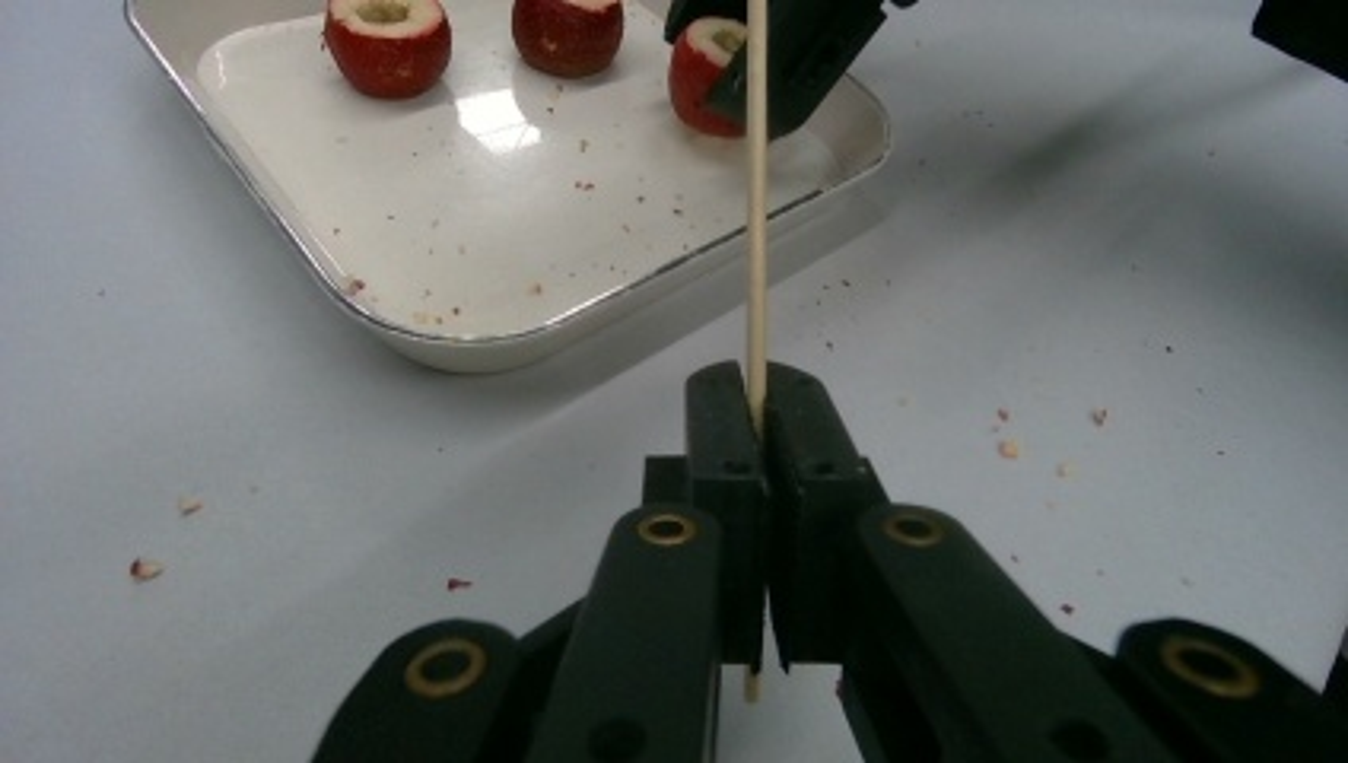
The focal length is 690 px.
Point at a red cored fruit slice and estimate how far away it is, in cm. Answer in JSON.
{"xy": [386, 36], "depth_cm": 16.3}
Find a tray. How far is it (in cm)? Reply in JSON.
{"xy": [497, 208], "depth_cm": 16.1}
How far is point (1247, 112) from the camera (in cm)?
27.0
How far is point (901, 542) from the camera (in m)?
0.066
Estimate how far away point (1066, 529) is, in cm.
13.9
